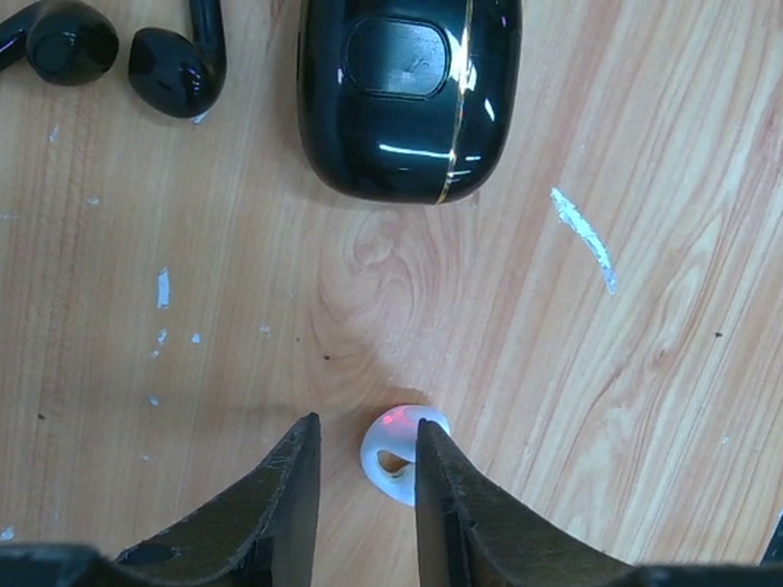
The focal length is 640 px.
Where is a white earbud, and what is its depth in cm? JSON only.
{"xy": [395, 447], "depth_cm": 16.0}
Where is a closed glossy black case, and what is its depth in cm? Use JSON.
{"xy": [407, 88], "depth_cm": 12.1}
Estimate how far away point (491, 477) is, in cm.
18.0
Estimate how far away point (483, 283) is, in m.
0.162
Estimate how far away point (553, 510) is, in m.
0.190
